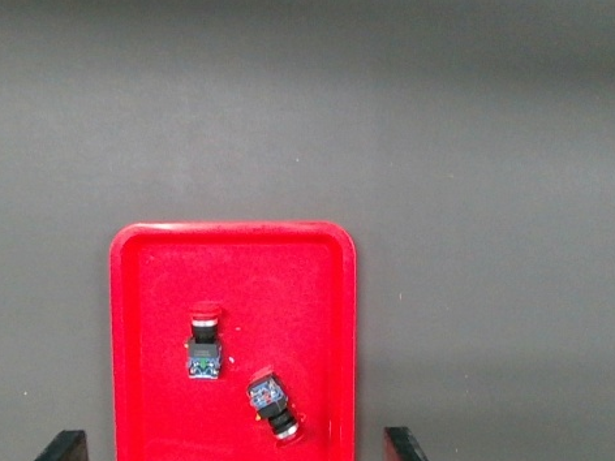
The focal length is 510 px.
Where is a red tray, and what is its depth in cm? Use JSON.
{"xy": [197, 457], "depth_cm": 59.0}
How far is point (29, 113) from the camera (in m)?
0.568
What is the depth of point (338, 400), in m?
0.564
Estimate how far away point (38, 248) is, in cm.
58.0
